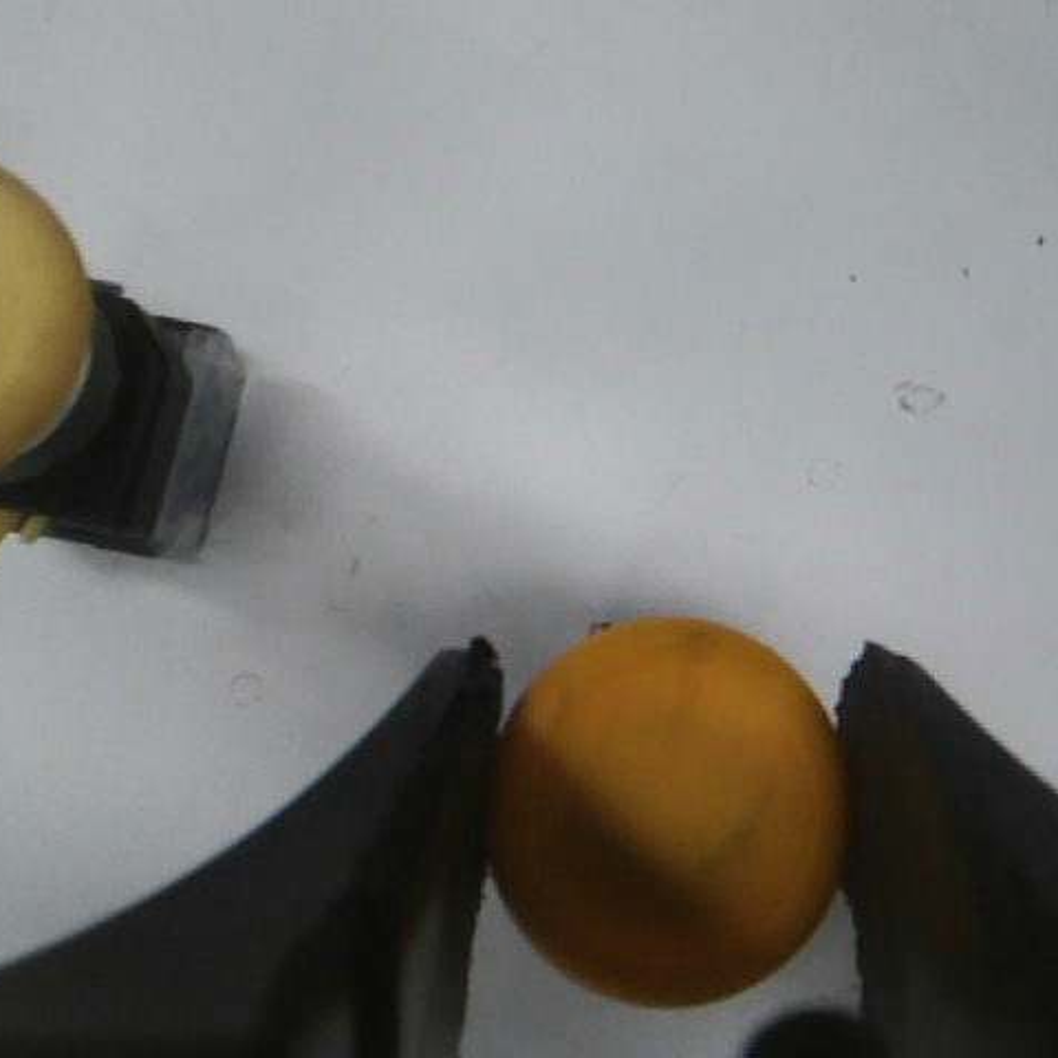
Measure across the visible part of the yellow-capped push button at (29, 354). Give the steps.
True size ~ 2.7 cm
Opposite edges: (29, 188), (29, 448)
Apparent size = 448 - 188 = 260 px
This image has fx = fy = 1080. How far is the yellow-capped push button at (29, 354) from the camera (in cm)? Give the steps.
Distance from the camera = focal length * true size / apparent size = 1080 * 2.7 / 260 = 11.2 cm
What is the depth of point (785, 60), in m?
0.211
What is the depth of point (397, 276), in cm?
19.3
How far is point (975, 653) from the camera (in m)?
0.196
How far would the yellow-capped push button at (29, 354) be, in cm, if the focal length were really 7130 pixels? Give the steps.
Distance from the camera = focal length * true size / apparent size = 7130 * 2.7 / 260 = 74.0 cm
